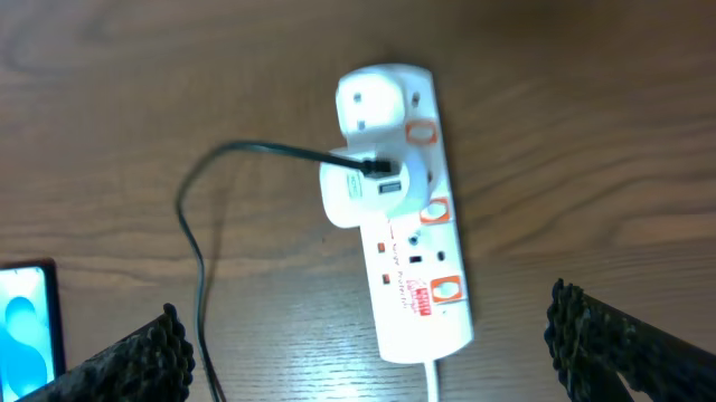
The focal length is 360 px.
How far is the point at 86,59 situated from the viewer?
13.36 inches

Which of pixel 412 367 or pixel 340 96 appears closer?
pixel 340 96

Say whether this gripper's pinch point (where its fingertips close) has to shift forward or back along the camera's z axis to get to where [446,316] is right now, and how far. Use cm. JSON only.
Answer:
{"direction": "forward", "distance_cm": 14.9}

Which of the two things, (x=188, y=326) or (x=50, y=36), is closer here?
(x=188, y=326)

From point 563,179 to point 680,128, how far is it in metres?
0.077

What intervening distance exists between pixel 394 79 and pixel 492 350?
8.06 inches

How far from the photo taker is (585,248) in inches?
9.75

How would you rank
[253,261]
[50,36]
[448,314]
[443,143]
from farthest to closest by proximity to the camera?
[50,36] → [253,261] → [443,143] → [448,314]

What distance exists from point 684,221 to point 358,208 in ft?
0.700

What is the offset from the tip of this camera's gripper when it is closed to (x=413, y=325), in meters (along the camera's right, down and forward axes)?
(0.040, 0.051, 0.153)

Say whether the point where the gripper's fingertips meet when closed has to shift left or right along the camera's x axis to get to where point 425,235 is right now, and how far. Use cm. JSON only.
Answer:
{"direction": "right", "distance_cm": 4.8}

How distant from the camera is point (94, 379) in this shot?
0.066 m

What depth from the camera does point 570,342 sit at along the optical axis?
0.255ft

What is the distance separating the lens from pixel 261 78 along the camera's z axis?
0.299m

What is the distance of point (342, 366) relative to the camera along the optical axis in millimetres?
287

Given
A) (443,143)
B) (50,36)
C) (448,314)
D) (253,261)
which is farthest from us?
(50,36)

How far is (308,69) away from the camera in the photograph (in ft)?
0.950

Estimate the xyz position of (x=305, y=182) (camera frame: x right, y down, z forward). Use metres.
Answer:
(-0.039, -0.013, 0.291)

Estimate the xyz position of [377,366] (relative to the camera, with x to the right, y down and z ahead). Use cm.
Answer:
(1.8, 13.0, 28.0)

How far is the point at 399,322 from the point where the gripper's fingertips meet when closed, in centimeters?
16.6

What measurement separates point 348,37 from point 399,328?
0.221 metres

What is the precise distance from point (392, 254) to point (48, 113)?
1.180 feet

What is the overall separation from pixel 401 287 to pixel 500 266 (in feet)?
0.245

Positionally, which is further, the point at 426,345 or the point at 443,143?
the point at 443,143

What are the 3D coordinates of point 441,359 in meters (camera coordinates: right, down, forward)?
(0.065, 0.119, 0.270)

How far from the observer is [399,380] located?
0.276 metres

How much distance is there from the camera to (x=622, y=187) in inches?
9.54
